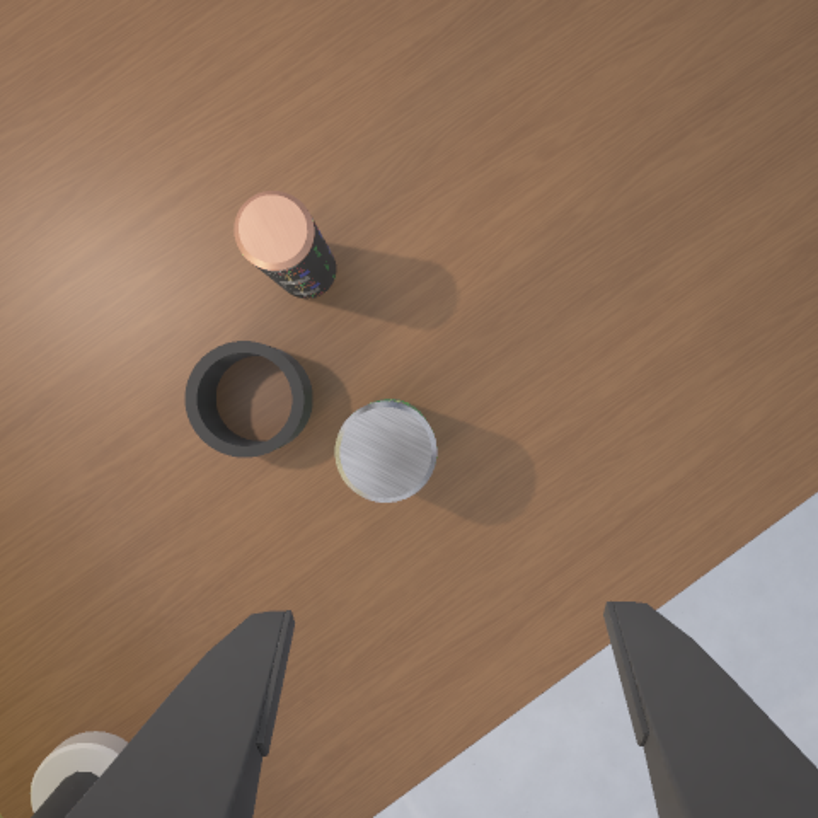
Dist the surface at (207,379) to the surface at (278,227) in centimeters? 16.2
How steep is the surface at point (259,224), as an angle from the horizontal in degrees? 0
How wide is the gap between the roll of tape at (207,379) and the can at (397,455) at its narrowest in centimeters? 3.7
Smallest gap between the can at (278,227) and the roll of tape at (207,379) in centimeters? 4.8
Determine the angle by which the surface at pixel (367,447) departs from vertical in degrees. 90
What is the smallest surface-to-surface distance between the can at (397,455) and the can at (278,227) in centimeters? 10.5
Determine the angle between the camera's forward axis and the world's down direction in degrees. 2
